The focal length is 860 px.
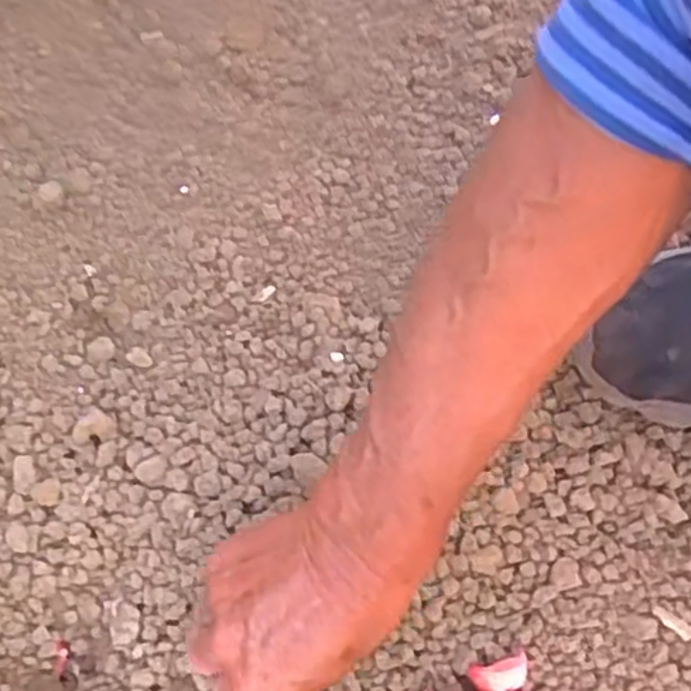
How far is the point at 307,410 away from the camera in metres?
0.509

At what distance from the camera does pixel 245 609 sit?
0.383 m

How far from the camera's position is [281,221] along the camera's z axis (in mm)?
557

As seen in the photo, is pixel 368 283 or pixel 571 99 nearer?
pixel 571 99

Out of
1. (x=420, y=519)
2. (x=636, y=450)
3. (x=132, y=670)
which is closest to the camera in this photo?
(x=420, y=519)

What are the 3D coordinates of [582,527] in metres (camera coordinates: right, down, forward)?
(0.138, 0.106, 0.501)

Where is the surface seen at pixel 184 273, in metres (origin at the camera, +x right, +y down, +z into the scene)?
(-0.101, -0.045, 0.540)

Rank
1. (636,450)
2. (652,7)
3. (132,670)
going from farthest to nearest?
1. (636,450)
2. (132,670)
3. (652,7)

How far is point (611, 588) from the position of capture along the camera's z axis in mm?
491

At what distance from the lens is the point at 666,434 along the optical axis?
0.514 meters

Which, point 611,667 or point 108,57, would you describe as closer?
point 611,667

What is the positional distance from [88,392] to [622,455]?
12.62 inches

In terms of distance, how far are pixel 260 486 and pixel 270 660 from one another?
130 mm

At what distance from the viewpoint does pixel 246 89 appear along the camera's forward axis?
1.925 feet

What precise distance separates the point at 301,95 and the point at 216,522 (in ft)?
0.959

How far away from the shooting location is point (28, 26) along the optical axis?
1.961 feet

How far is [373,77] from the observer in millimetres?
588

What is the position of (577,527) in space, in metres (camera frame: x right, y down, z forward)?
(0.135, 0.106, 0.500)

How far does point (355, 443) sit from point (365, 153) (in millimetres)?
262

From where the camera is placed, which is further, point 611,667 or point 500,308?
point 611,667

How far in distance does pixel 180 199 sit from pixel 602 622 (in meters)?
0.364

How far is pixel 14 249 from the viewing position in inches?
21.40

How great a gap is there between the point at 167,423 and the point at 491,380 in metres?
0.238
